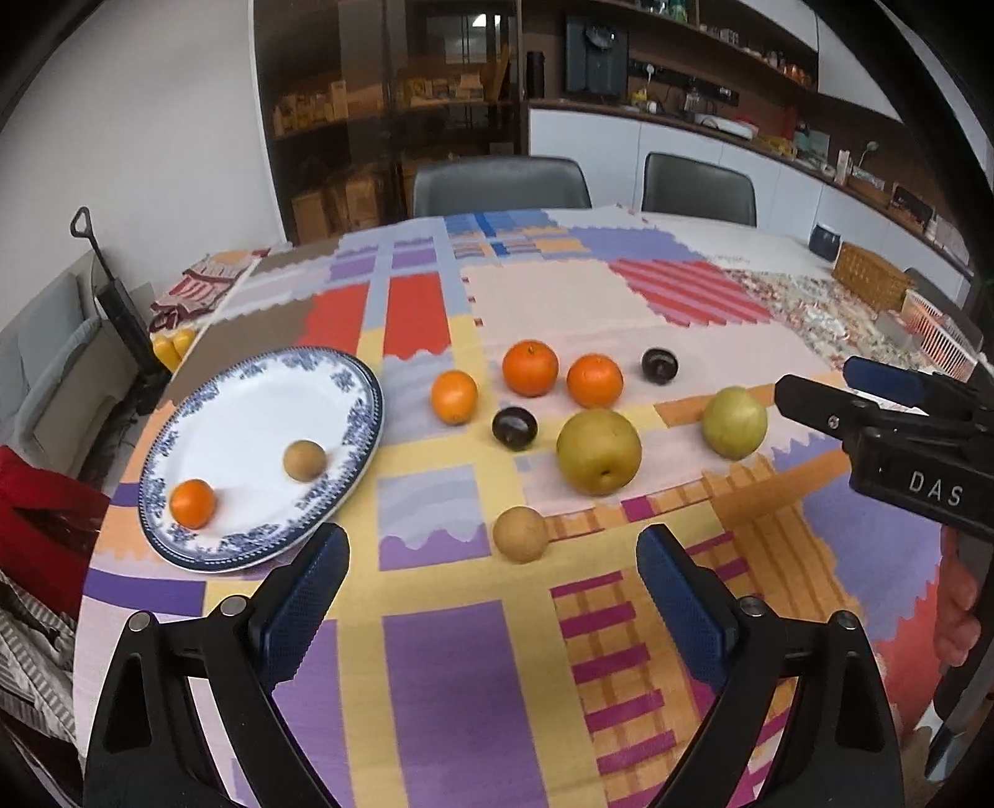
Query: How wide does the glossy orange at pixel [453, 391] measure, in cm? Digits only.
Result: 3.1
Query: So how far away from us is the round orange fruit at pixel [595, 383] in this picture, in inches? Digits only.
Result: 9.7
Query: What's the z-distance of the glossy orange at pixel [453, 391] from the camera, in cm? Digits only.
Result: 24.5
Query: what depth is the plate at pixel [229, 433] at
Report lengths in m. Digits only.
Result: 0.253
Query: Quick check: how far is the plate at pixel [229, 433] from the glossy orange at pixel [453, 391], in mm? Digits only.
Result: 188
